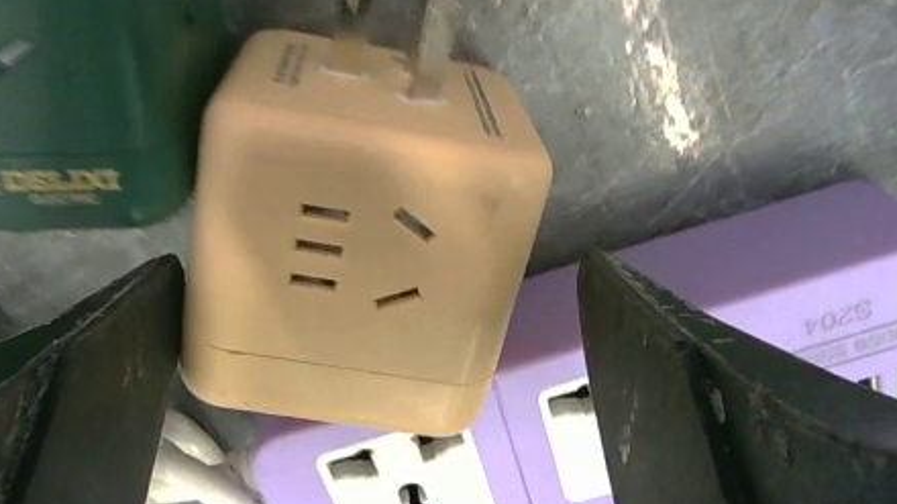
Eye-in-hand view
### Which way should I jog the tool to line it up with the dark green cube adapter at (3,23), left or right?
left

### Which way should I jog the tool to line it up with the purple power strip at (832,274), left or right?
right

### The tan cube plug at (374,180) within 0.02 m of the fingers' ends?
no

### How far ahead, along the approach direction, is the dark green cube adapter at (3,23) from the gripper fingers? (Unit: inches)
0.3 in

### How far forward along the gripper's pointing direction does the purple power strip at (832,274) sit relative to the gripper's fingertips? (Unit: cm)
0.7 cm

